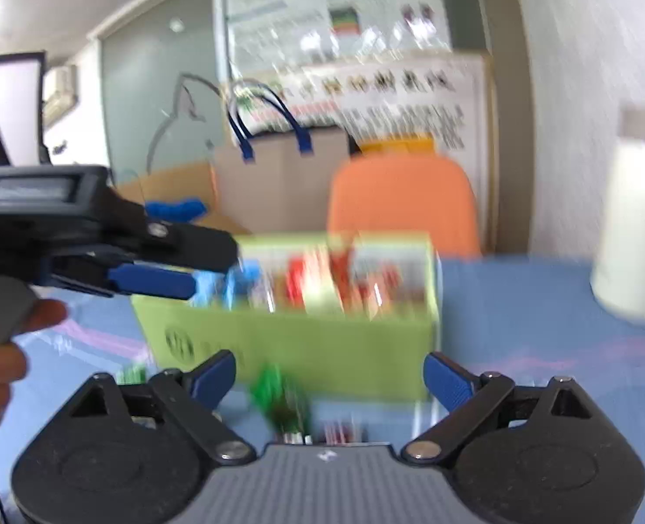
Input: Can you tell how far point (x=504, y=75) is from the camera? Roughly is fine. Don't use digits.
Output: Eighty-one centimetres
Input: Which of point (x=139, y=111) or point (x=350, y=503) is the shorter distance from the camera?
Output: Point (x=350, y=503)
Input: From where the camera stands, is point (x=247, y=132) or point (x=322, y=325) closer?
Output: Point (x=322, y=325)
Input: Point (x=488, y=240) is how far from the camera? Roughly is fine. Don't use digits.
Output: One hundred five centimetres
